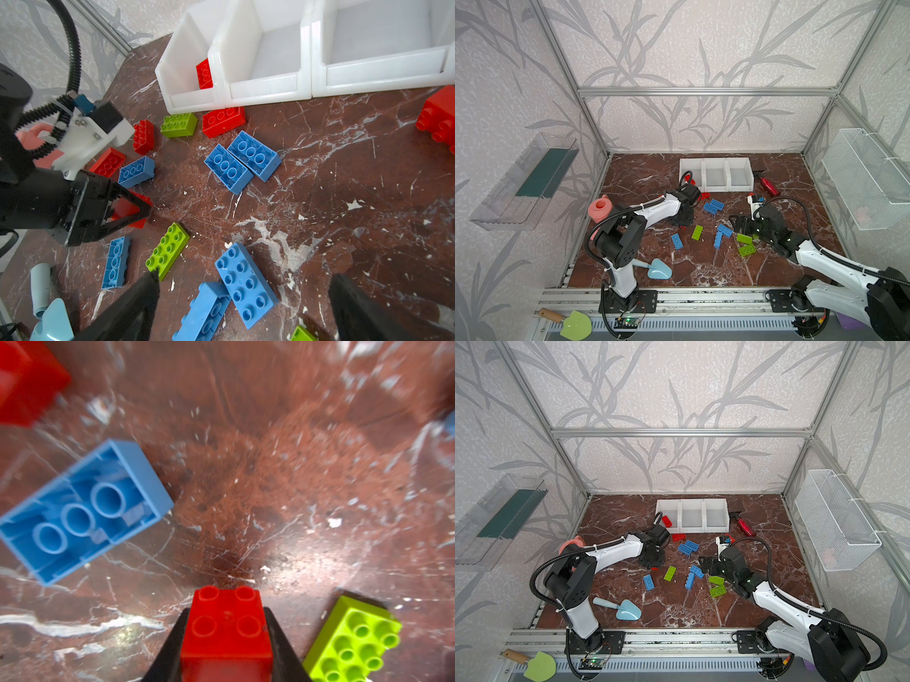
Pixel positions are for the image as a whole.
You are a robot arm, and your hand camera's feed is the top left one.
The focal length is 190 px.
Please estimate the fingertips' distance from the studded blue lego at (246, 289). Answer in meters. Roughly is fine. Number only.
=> 0.10
